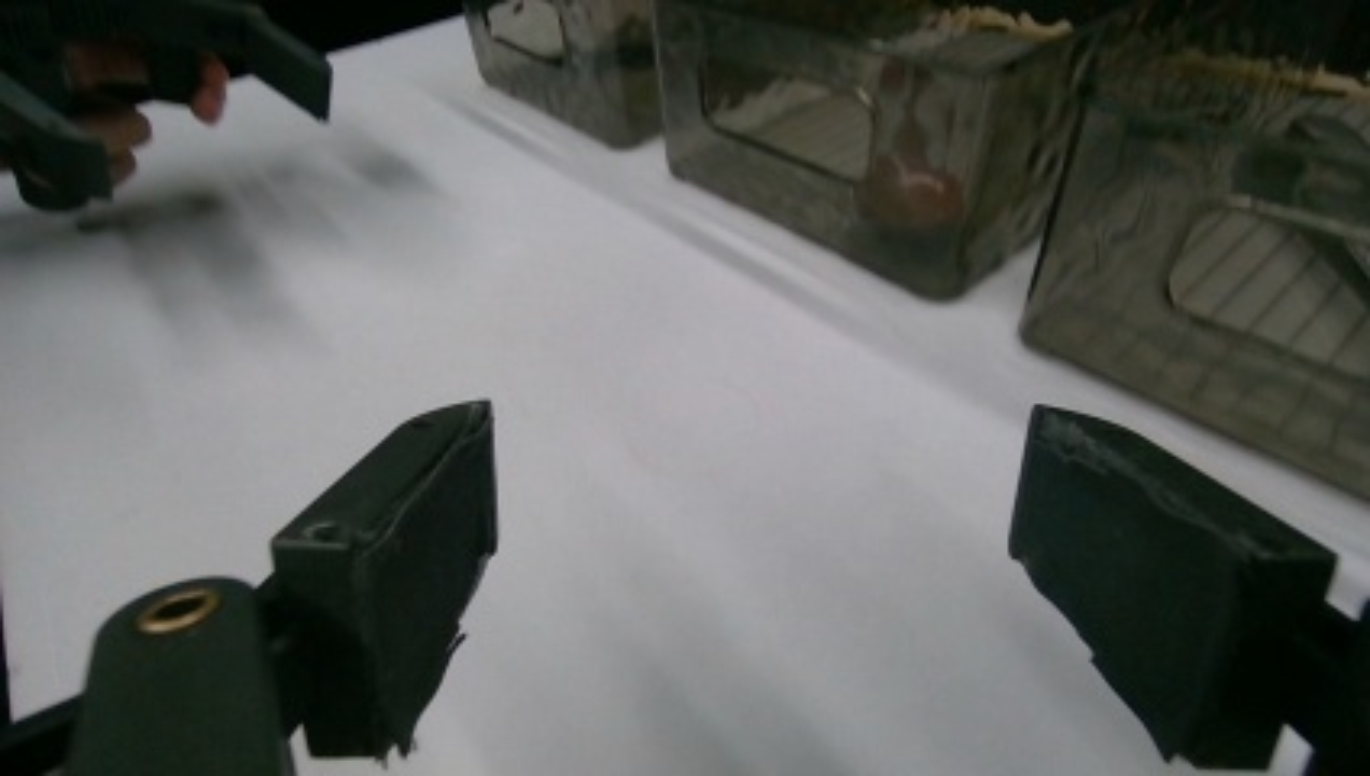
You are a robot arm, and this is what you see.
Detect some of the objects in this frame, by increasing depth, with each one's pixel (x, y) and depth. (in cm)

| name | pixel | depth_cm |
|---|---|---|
| transparent grey plastic bin | [1155, 114] | 15.7 |
| transparent grey plastic bin | [925, 147] | 20.6 |
| transparent grey plastic bin | [589, 66] | 32.0 |

